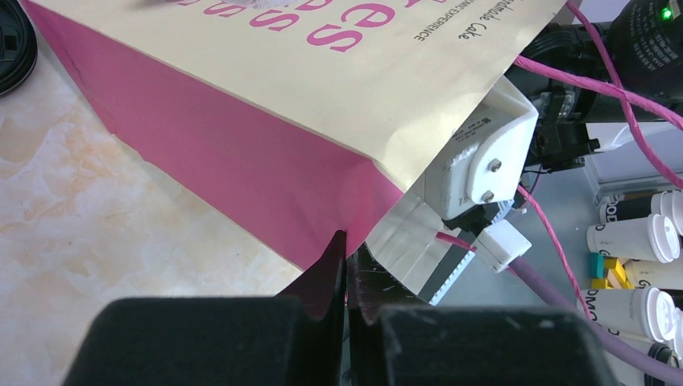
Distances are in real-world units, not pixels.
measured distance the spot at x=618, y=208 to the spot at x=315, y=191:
0.83 m
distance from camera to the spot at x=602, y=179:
0.78 m
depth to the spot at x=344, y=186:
0.11 m
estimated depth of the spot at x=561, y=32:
0.18 m
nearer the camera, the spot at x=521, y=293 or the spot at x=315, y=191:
the spot at x=315, y=191
